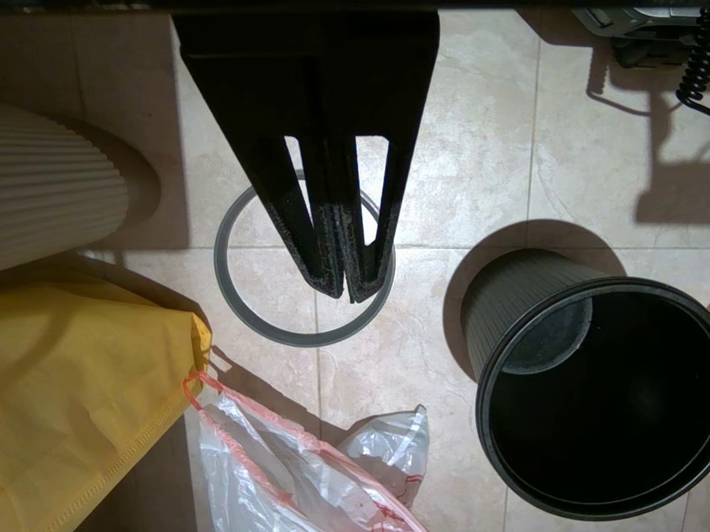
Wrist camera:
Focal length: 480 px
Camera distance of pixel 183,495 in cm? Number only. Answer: 78.4
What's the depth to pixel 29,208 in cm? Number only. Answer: 44.9
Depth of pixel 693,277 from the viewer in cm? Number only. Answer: 67.5
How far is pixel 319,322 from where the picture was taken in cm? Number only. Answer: 71.6
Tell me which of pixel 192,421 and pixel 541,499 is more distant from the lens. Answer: pixel 192,421
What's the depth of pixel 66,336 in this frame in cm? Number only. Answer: 53.2
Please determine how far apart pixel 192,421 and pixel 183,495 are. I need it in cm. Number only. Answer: 13.4
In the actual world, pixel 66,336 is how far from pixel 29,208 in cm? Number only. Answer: 15.4
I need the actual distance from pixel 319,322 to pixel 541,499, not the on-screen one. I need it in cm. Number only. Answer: 37.9
